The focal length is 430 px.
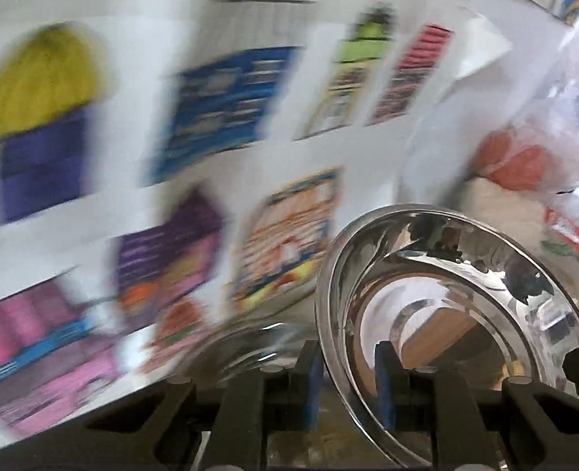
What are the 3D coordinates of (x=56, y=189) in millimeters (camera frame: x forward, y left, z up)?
(112, 69, 14)

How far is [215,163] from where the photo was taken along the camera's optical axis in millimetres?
159

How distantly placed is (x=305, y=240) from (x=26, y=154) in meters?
0.18

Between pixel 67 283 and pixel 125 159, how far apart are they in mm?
52

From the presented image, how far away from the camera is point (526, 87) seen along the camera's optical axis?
36.2 cm

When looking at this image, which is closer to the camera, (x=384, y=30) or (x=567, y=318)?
(x=384, y=30)

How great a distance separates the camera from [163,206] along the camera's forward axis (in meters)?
0.15

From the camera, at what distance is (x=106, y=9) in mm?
86

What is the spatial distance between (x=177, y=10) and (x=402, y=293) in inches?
6.36

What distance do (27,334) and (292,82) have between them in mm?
140

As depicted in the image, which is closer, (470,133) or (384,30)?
(384,30)

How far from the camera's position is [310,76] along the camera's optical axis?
160mm

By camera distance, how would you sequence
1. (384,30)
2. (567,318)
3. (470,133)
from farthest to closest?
1. (470,133)
2. (567,318)
3. (384,30)

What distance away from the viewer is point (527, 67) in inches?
12.78

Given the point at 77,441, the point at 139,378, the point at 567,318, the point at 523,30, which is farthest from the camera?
the point at 523,30

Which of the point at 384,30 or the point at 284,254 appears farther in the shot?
the point at 284,254

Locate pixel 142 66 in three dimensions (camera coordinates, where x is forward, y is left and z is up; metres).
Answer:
(0.105, 0.041, 0.045)

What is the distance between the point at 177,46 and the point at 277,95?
0.06 meters

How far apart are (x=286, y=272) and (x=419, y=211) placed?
0.09m

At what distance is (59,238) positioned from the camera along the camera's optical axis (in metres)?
0.12

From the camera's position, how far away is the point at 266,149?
17.7cm

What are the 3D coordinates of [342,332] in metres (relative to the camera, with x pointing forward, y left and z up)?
(0.170, -0.021, -0.040)

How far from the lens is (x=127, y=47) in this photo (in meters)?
0.10
